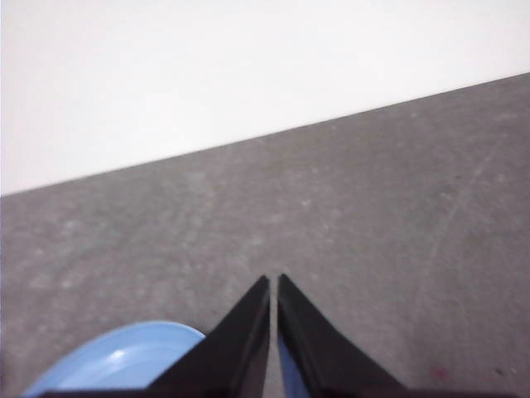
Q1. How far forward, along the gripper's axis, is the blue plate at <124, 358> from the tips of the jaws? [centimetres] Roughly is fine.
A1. about 16 centimetres

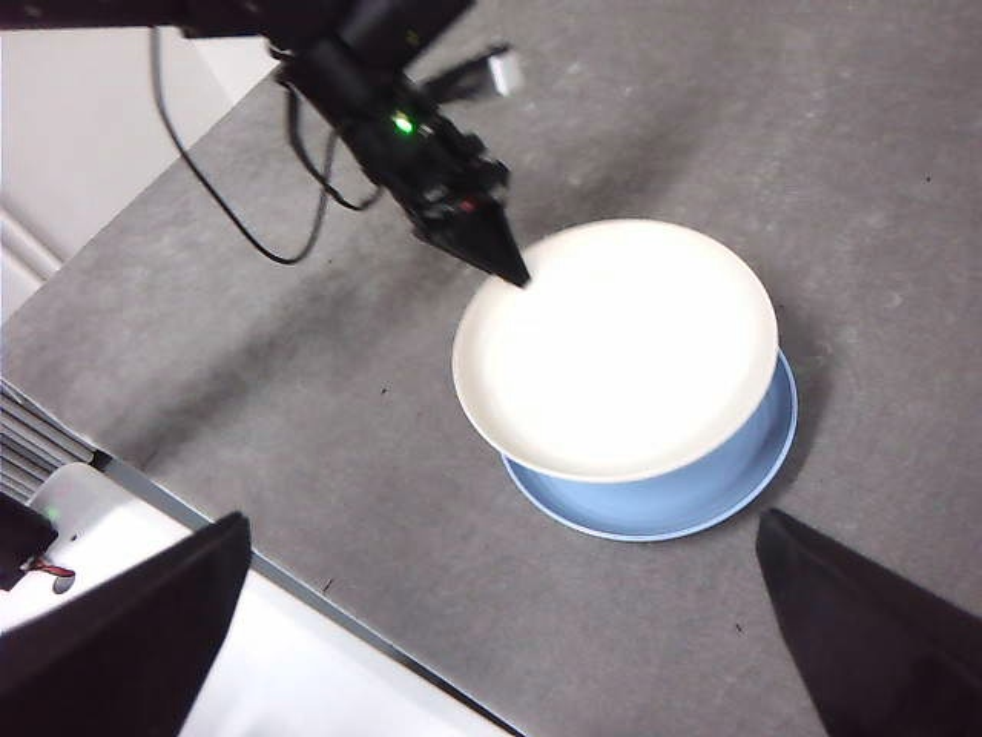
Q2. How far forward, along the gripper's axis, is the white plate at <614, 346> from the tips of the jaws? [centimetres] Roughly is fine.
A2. about 31 centimetres

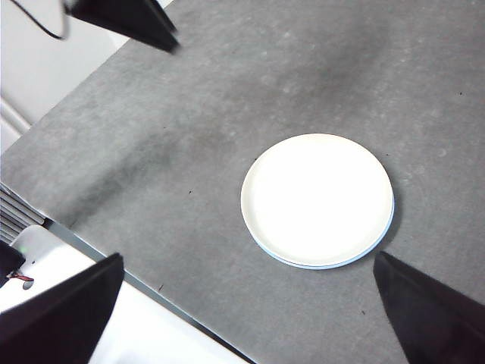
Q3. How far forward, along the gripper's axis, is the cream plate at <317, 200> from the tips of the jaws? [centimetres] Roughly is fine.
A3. about 34 centimetres

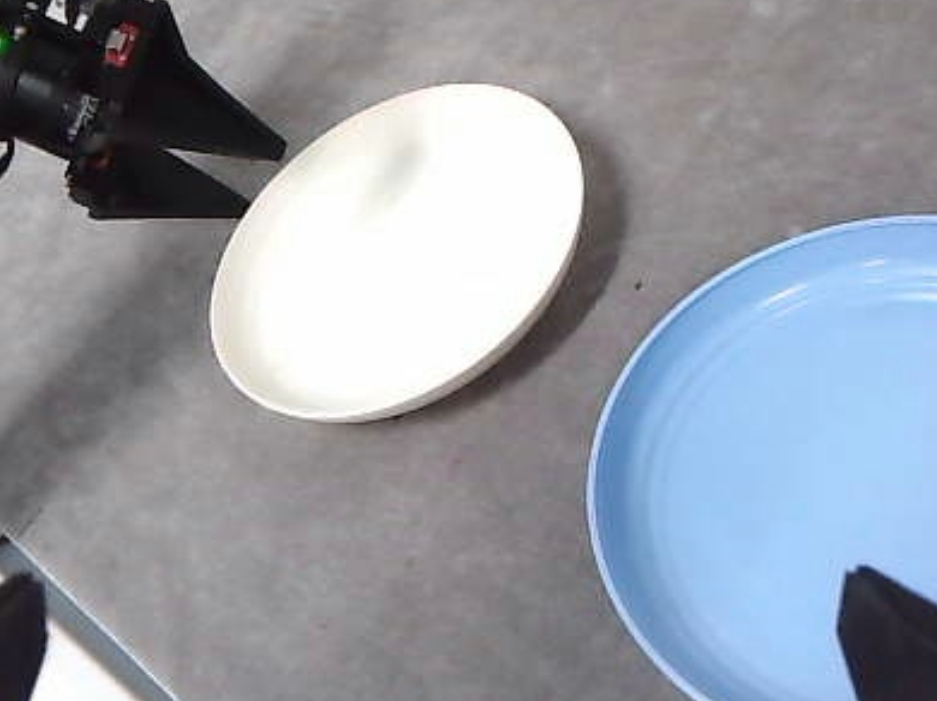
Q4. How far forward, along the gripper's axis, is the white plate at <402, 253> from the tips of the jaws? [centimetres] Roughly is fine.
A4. about 42 centimetres

